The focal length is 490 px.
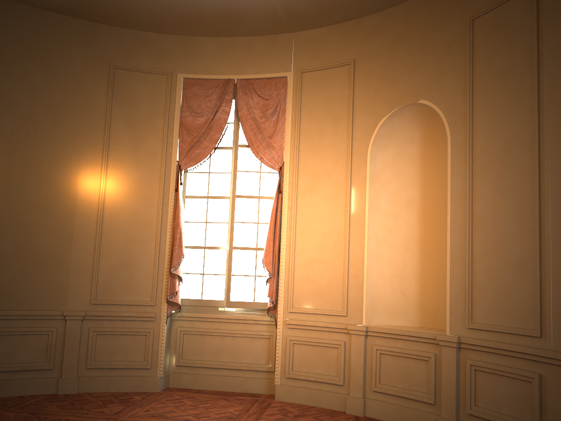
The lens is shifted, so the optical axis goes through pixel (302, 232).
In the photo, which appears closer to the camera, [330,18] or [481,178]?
[481,178]

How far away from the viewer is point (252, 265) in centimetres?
577

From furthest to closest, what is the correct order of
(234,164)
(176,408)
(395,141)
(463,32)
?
(234,164)
(395,141)
(176,408)
(463,32)

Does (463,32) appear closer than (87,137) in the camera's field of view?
Yes

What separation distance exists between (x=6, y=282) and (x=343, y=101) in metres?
4.11

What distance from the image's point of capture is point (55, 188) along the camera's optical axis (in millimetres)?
5428

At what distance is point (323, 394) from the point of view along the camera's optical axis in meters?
5.11

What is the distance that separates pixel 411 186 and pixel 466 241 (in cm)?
118

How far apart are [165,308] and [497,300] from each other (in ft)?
11.8

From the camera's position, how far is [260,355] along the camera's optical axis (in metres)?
5.70

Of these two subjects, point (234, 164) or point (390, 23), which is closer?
point (390, 23)

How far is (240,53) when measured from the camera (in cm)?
592

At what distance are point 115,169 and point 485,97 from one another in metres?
4.07

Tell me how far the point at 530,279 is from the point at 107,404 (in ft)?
13.5

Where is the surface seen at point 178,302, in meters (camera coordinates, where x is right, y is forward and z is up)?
(-1.45, 5.67, -0.81)

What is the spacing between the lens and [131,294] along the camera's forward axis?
18.4 ft

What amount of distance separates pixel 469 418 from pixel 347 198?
2.43m

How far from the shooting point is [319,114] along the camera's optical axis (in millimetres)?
5541

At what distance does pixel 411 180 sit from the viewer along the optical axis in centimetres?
527

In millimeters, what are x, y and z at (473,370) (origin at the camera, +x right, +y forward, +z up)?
(1435, 4084, -1154)

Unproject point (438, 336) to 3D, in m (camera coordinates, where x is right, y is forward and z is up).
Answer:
(1.21, 4.32, -0.92)

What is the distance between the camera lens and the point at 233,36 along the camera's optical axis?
19.5 feet

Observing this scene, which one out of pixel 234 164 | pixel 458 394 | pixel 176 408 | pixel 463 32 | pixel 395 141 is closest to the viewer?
pixel 458 394
